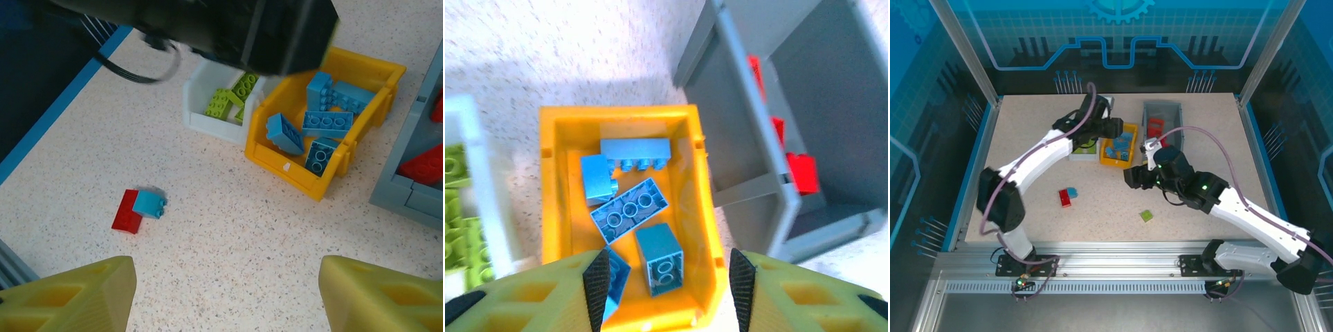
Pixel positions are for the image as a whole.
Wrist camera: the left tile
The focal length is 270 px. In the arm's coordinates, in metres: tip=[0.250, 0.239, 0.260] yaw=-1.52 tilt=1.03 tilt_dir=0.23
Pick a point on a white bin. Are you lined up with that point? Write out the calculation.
White bin: pixel (208, 123)
Spot straight below the gripper: (292, 311)
Error right in the picture ≈ -0.086 m
Error up in the picture ≈ 0.253 m
Picture right, in the arm's axes = (cos(yaw), sin(yaw)) = (cos(-1.52), sin(-1.52)) = (0.051, -0.999)
Picture up, in the arm's axes = (-sin(yaw), cos(yaw)) = (0.999, 0.051)
Move = error right · picture right + error up · picture up = -0.086 · (0.051, -0.999) + 0.253 · (0.999, 0.051) = (0.248, 0.099) m
Target = tip + move = (0.250, 0.239) + (0.248, 0.099) = (0.498, 0.338) m
Length of the move = √(0.248² + 0.099²) = 0.267 m
Lined up (within 0.02 m)? 0.267 ≥ 0.02, so no
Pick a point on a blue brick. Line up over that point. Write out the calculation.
Blue brick: pixel (148, 203)
Spot straight below the gripper: (292, 311)
Error right in the picture ≈ -0.183 m
Error up in the picture ≈ 0.141 m
Picture right, in the arm's axes = (cos(yaw), sin(yaw)) = (cos(-1.52), sin(-1.52)) = (0.051, -0.999)
Picture up, in the arm's axes = (-sin(yaw), cos(yaw)) = (0.999, 0.051)
Move = error right · picture right + error up · picture up = -0.183 · (0.051, -0.999) + 0.141 · (0.999, 0.051) = (0.132, 0.190) m
Target = tip + move = (0.250, 0.239) + (0.132, 0.190) = (0.382, 0.429) m
Length of the move = √(0.132² + 0.190²) = 0.231 m
Already lined up (within 0.02 m)? 0.231 ≥ 0.02, so no
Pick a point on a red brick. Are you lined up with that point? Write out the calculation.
Red brick: pixel (126, 211)
Spot straight below the gripper: (292, 311)
Error right in the picture ≈ -0.219 m
Error up in the picture ≈ 0.134 m
Picture right, in the arm's axes = (cos(yaw), sin(yaw)) = (cos(-1.52), sin(-1.52)) = (0.051, -0.999)
Picture up, in the arm's axes = (-sin(yaw), cos(yaw)) = (0.999, 0.051)
Move = error right · picture right + error up · picture up = -0.219 · (0.051, -0.999) + 0.134 · (0.999, 0.051) = (0.123, 0.226) m
Target = tip + move = (0.250, 0.239) + (0.123, 0.226) = (0.373, 0.465) m
Length of the move = √(0.123² + 0.226²) = 0.257 m
Lined up (within 0.02 m)? 0.257 ≥ 0.02, so no
